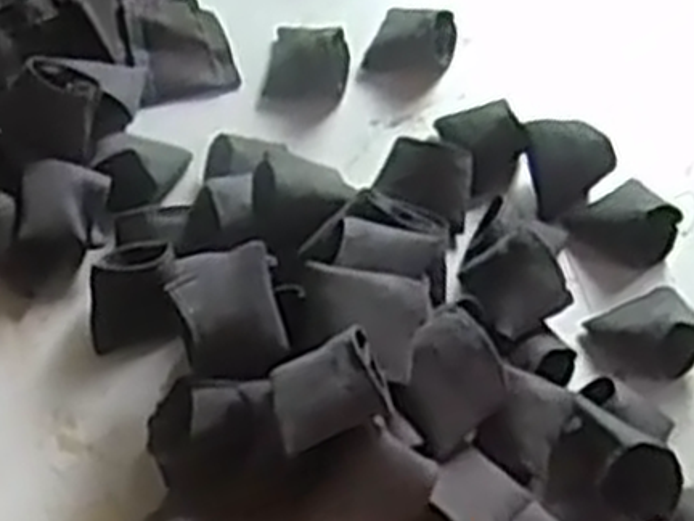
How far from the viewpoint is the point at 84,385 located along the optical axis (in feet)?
1.561

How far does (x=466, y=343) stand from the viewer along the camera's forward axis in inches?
17.16

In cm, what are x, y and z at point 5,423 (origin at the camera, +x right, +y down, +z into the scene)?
(-13.0, 6.2, 46.5)

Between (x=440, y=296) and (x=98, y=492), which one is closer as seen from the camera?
(x=98, y=492)

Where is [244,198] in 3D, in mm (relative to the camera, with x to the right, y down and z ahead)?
(-40, -24, 480)

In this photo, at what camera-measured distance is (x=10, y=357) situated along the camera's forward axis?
48.0 cm

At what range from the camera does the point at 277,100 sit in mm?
570

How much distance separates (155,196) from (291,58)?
0.338 ft

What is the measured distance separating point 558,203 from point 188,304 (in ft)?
0.642

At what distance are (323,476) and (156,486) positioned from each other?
0.298 ft

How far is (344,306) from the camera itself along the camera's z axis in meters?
0.419

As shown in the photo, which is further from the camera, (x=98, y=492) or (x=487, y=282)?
(x=487, y=282)

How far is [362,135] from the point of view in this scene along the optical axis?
0.569m

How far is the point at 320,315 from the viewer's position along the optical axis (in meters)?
0.422

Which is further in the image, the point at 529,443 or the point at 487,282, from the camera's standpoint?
the point at 487,282

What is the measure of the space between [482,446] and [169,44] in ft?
0.800

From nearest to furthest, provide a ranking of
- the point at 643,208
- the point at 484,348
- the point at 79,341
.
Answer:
the point at 484,348
the point at 79,341
the point at 643,208

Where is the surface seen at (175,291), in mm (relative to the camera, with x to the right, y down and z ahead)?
(-58, 11, 419)

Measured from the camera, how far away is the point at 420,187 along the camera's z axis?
542mm

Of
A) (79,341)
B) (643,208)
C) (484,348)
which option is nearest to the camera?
(484,348)

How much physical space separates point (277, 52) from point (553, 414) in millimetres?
221

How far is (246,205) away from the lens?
0.480 meters

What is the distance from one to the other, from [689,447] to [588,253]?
0.091 metres
